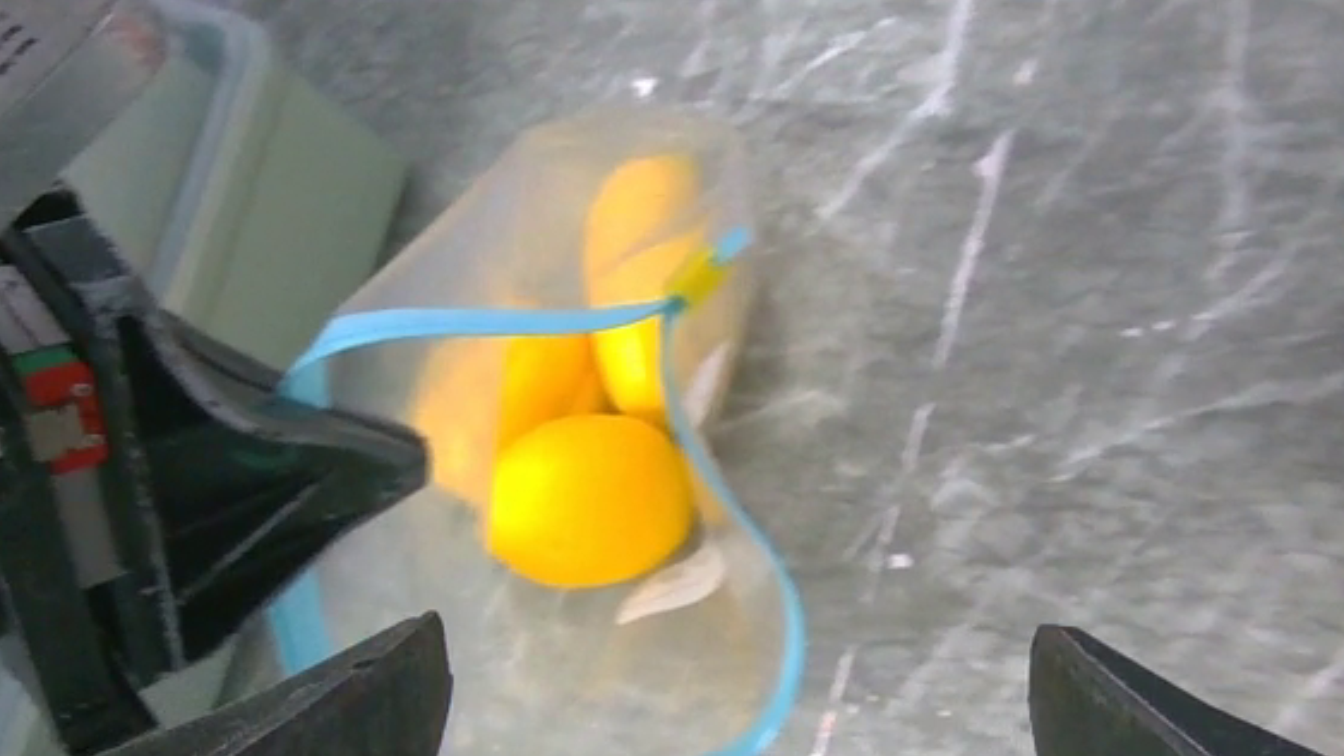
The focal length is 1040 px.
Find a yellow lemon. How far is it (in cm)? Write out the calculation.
Location: (586, 522)
Edge pixels: (490, 501), (690, 501)
Span in pixels = 690 - 490 = 200 px
Actual span: about 7.5 cm
Depth = focal length * actual span / span in pixels = 1040 * 7.5 / 200 = 39.0 cm
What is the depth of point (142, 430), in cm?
18.9
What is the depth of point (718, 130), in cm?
46.9
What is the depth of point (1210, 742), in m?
0.10
